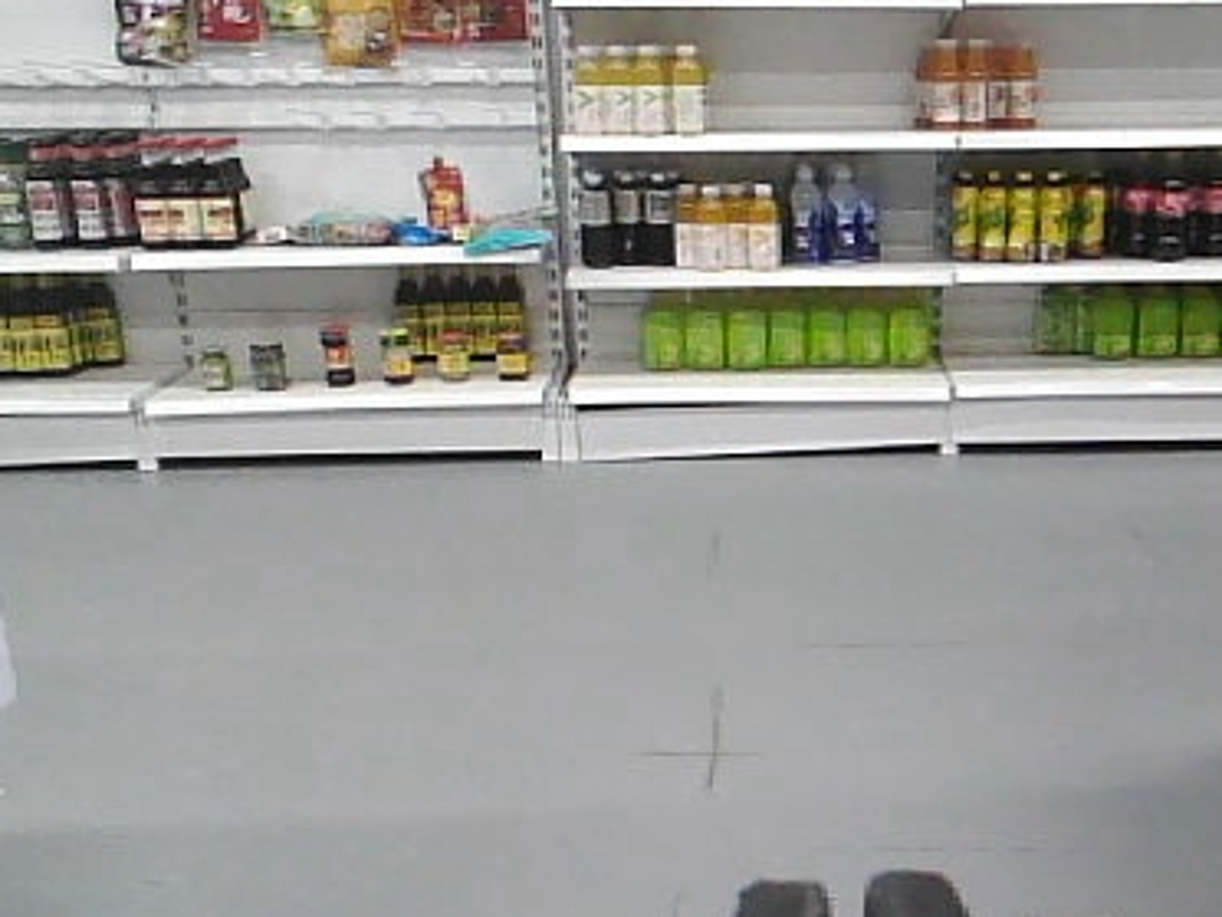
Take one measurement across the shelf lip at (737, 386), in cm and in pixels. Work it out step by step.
Physical span ≈ 87.6 cm
Opposite edges: (569, 388), (947, 384)
Span in the image = √((947 - 569)² + (388 - 384)²) = 378 px
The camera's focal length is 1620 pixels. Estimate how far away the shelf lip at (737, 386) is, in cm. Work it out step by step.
Distance from the camera = focal length × physical span / span in the image = 1620 × 87.6 / 378 = 375.4 cm
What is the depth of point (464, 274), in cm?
387.7
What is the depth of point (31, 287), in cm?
385.5
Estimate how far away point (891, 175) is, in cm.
391.5
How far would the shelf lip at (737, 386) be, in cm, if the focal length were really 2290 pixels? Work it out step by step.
Distance from the camera = focal length × physical span / span in the image = 2290 × 87.6 / 378 = 530.7 cm
